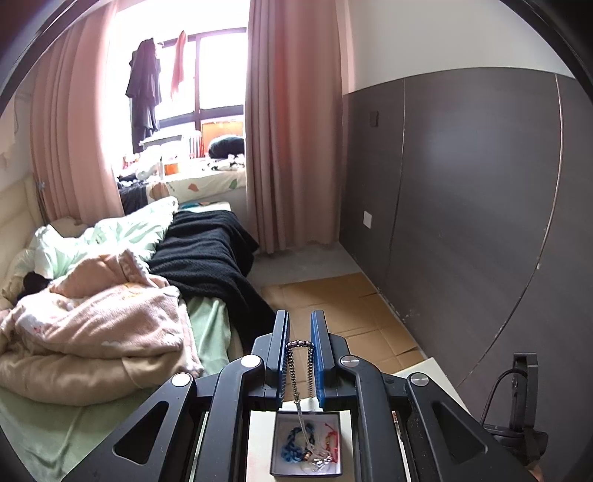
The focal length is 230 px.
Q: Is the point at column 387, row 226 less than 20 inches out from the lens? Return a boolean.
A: False
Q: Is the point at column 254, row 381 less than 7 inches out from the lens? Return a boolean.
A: True
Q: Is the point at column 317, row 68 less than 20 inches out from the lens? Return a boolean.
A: False
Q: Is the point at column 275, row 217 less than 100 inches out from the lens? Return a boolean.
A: True
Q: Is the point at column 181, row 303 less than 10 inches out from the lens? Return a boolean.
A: False
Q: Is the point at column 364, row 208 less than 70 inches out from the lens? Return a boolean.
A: True
